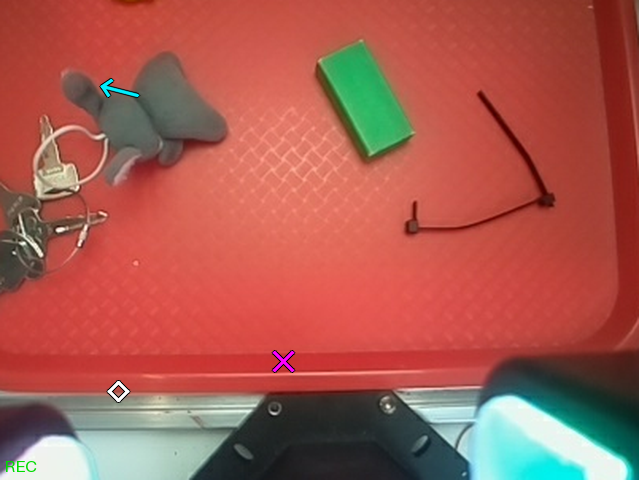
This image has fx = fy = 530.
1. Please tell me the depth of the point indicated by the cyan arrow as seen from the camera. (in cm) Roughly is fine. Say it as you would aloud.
Twenty-nine centimetres.
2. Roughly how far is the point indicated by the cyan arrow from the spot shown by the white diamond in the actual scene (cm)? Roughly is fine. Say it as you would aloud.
Seventeen centimetres.
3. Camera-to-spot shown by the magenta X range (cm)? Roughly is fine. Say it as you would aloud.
Twenty-eight centimetres.
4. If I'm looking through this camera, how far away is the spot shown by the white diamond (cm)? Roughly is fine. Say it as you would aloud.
Twenty-six centimetres.
